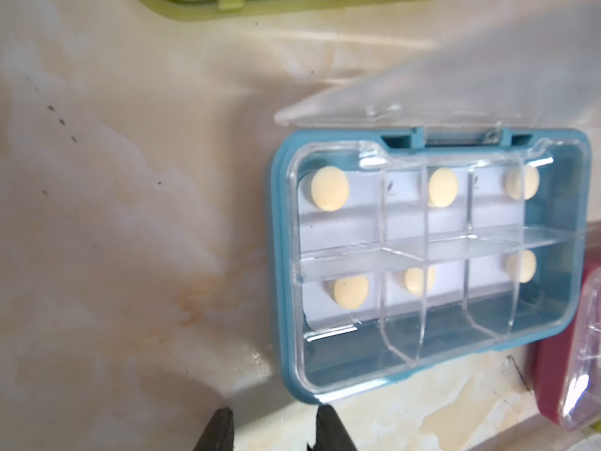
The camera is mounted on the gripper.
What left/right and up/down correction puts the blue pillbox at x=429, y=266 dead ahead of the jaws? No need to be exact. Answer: 52 mm right / 39 mm up
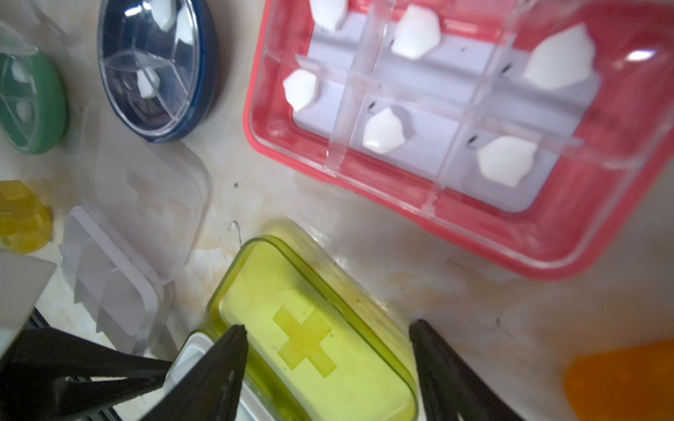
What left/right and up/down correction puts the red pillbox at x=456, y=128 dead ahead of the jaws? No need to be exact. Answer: 41 mm right / 74 mm up
